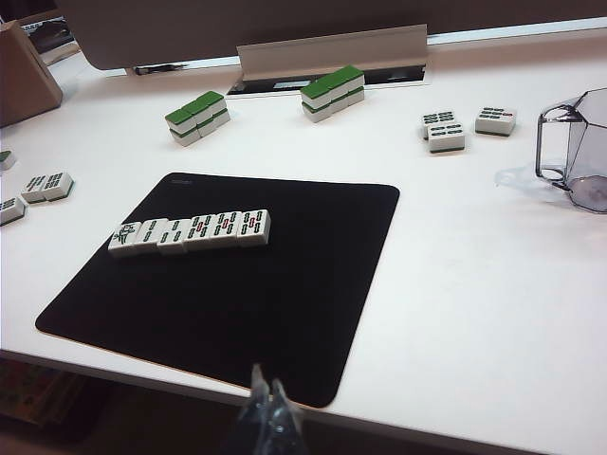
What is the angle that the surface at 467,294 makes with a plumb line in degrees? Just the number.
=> 90
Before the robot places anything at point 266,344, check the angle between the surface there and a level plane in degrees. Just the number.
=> 0
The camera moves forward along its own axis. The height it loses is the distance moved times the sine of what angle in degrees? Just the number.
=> 42
